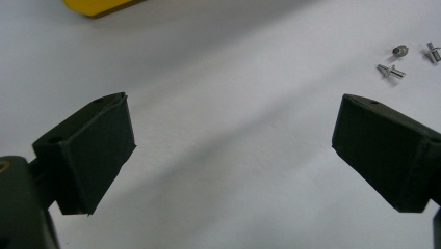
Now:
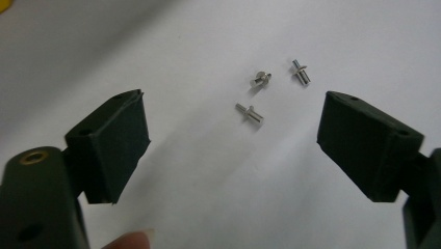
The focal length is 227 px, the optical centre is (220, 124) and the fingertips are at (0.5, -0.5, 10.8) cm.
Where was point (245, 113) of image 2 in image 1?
[387, 71]
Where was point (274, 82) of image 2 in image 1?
[408, 57]
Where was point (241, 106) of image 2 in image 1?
[383, 66]
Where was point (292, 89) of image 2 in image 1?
[423, 65]
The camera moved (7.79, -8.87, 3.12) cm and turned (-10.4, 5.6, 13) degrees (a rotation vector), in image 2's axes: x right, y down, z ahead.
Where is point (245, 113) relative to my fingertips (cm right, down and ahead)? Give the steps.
Match in image 1: (387, 71)
Lens distortion: small
Corrected for the turn = (387, 71) rotated by (10.4, -5.6, -13) degrees = (345, -5)
Shift in y = -5 - 113 = -118 px
Pixels from centre = -5 - 124 = -129 px
Depth = (focal length · move down - pixels from centre · move ahead) / shift = (227 · (-8.87) - (-129) · 3.12) / (-118) = (-2013.49 - (-402.48)) / (-118) = -1611.01 / (-118) = 13.7 cm
Right of the camera = (x - centre x) · depth / focal length = (245 - 220) · 13.7 / 227 = 1.5 cm
Down from the camera = (y - centre y) · depth / focal length = (113 - 124) · 13.7 / 227 = -0.7 cm
Offset = (right, down, depth) - fingertips = (1.5, -0.7, 13.7) - (0.5, -0.5, 10.8) = (1.0, -0.2, 2.9) cm
Between the fingers? no
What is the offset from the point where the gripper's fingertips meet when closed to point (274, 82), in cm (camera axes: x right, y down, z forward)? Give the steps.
Match in image 1: (408, 57)
Lens distortion: small
Corrected for the turn = (408, 57) rotated by (10.4, -5.6, -13) degrees = (364, -24)
Shift in y = -24 - 82 = -106 px
Pixels from centre = -24 - 124 = -148 px
Depth = (focal length · move down - pixels from centre · move ahead) / shift = (227 · (-8.87) - (-148) · 3.12) / (-106) = (-2013.49 - (-461.76)) / (-106) = -1551.73 / (-106) = 14.6 cm
Right of the camera = (x - centre x) · depth / focal length = (274 - 220) · 14.6 / 227 = 3.5 cm
Down from the camera = (y - centre y) · depth / focal length = (82 - 124) · 14.6 / 227 = -2.7 cm
Offset = (right, down, depth) - fingertips = (3.5, -2.7, 14.6) - (0.5, -0.5, 10.8) = (3.0, -2.2, 3.8) cm
Between the fingers? no
